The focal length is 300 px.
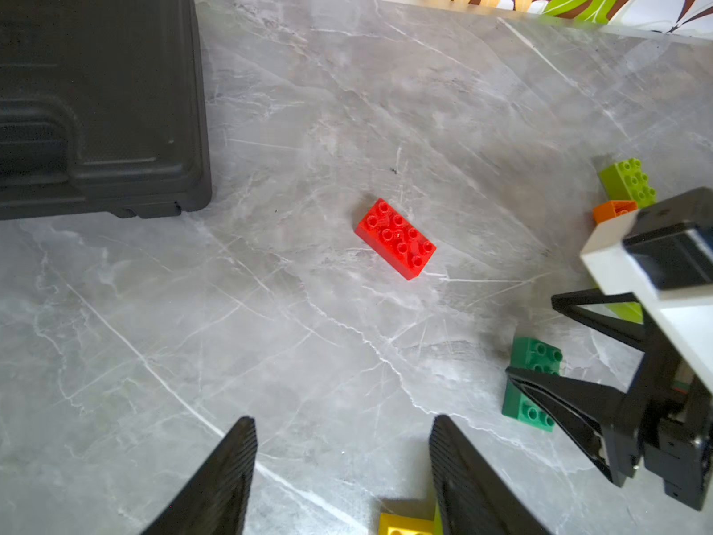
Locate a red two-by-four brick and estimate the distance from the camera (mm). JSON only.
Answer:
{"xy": [395, 238], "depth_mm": 253}

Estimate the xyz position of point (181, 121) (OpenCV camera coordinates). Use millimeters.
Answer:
(-113, -88, 187)

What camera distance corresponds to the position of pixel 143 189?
0.186 meters

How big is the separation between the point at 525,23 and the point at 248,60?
0.339m

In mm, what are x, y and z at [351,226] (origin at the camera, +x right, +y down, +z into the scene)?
(-5, -34, 267)

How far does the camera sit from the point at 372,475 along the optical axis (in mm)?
228

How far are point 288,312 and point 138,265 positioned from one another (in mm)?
118

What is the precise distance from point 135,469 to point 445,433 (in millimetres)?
220

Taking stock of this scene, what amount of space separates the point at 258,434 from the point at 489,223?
26.8 centimetres

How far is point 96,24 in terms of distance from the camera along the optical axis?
18.4cm

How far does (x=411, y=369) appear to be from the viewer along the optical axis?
25.2 centimetres

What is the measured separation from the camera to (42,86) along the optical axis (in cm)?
16.8

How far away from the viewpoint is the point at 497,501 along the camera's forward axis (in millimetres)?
64

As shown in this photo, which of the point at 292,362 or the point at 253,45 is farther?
the point at 253,45

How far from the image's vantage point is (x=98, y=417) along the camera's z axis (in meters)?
0.196

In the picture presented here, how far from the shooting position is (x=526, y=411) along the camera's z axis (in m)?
0.248

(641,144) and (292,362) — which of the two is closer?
(292,362)
